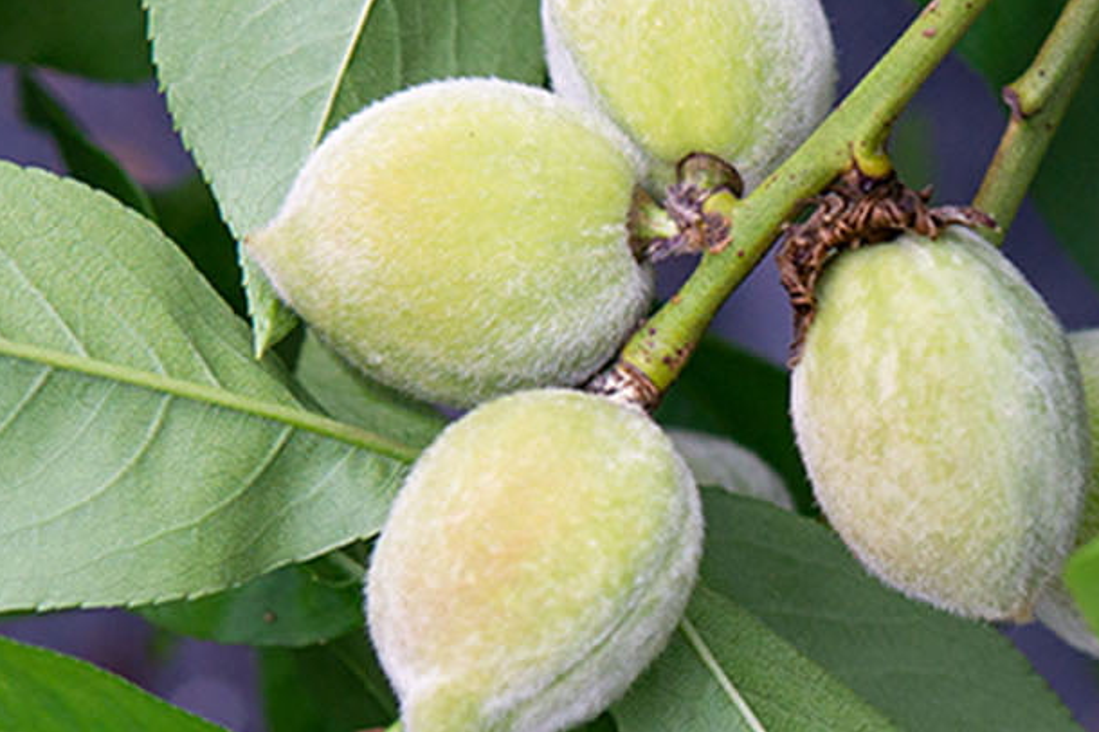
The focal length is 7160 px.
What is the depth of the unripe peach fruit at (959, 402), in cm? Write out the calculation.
Edge pixels: (949, 227), (951, 614)
Physical size ≈ 3.4 cm
Size in pixels = √((951 - 949)² + (614 - 227)²) = 387 px
Distance from the camera = focal length · physical size / size in pixels = 7160 · 3.4 / 387 = 62.9 cm
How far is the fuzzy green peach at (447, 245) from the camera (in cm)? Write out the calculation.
Edge pixels: (246, 250), (633, 250)
Physical size ≈ 3.4 cm
Size in pixels = 633 - 246 = 387 px
Distance from the camera = focal length · physical size / size in pixels = 7160 · 3.4 / 387 = 62.9 cm
